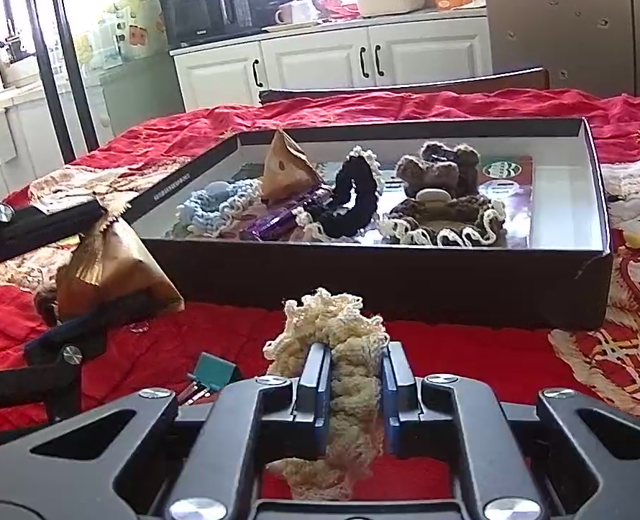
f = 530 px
Q: How far does the camera sit from the microwave located at column 207, row 3?
Options: 402.6 cm | 97.1 cm | 197.7 cm
A: 197.7 cm
Q: Which one's nearer, the brown fuzzy hair clip located at column 437, row 162 or the point at column 541, row 226?
Options: the brown fuzzy hair clip located at column 437, row 162 | the point at column 541, row 226
A: the point at column 541, row 226
Q: Which one is less deep in the scene, the teal binder clip located at column 212, row 370 or the black scrunchie located at column 354, row 194?
Options: the black scrunchie | the teal binder clip
A: the teal binder clip
Q: Is the shallow black box located at column 433, row 277 nearer to the camera than the point at column 156, row 203, or the other way round?
Options: the point at column 156, row 203 | the shallow black box located at column 433, row 277
A: the shallow black box located at column 433, row 277
